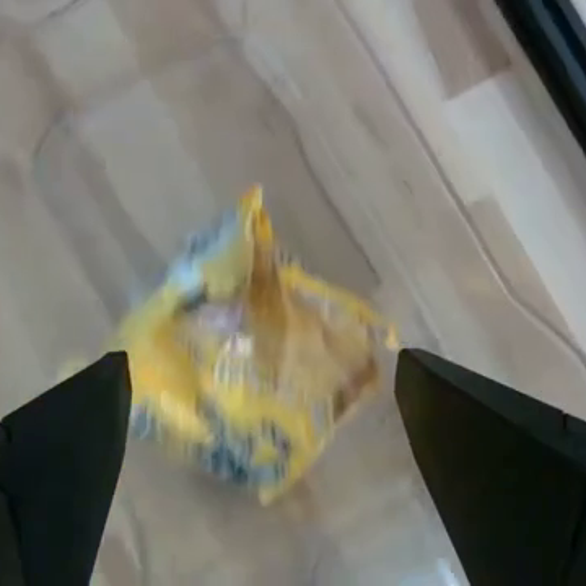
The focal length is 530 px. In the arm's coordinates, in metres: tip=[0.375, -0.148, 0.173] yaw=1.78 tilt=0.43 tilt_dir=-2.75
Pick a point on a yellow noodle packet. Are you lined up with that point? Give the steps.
Yellow noodle packet: at (249, 341)
Spot straight below the gripper: (275, 351)
Offset right in the picture ≈ -0.010 m
Offset up in the picture ≈ 0.004 m
Picture right, in the arm's axes = (cos(yaw), sin(yaw)) = (cos(1.78), sin(1.78)) = (-0.208, 0.978)
Picture up, in the arm's axes = (-sin(yaw), cos(yaw)) = (-0.978, -0.208)
Move = offset right × picture right + offset up × picture up = -0.010 × (-0.208, 0.978) + 0.004 × (-0.978, -0.208) = (-0.002, -0.011) m
New position = tip + move = (0.375, -0.148) + (-0.002, -0.011) = (0.373, -0.159) m
Distance to move = √((-0.002)² + (-0.011)²) = 0.011 m
Lined up (within 0.02 m)? 0.011 < 0.02, so yes
